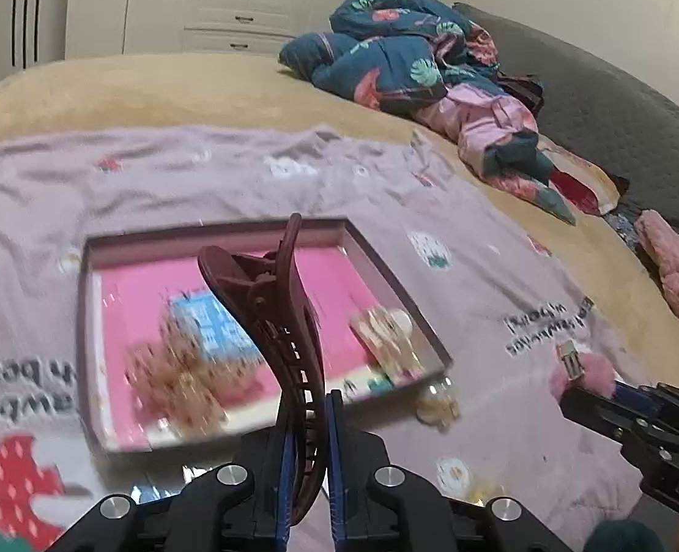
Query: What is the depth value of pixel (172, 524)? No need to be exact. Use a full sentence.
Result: Relative to the camera, pixel (172, 524) sits at a depth of 5 cm.
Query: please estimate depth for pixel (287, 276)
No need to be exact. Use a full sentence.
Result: The range from the camera to pixel (287, 276) is 9 cm.
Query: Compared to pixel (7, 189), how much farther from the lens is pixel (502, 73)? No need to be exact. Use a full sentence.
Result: The depth offset of pixel (502, 73) relative to pixel (7, 189) is 123 cm.
